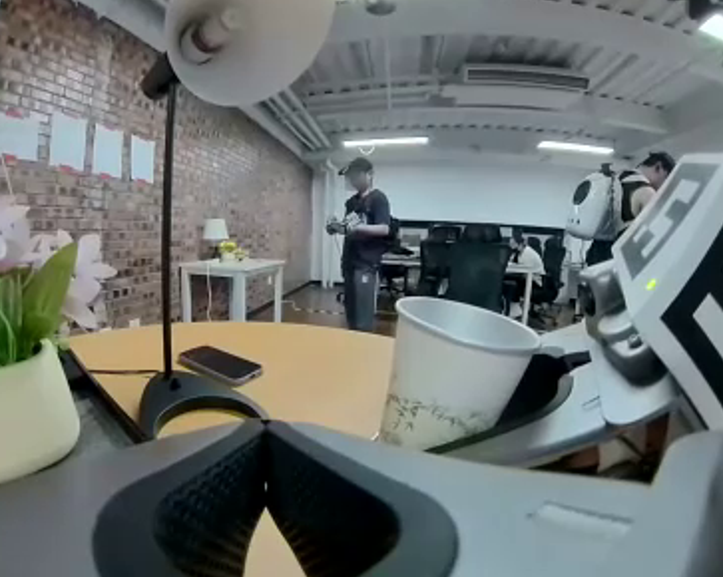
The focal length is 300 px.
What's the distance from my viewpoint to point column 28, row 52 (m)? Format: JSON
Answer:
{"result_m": 0.55}
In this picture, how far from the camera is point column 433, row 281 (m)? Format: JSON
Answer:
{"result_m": 2.66}
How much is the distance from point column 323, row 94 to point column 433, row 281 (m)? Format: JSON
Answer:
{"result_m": 2.57}
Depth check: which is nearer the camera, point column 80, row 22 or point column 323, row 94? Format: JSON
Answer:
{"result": "point column 80, row 22"}
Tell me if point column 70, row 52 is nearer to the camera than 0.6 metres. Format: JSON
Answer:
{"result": false}
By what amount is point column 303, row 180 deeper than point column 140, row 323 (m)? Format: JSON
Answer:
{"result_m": 3.35}
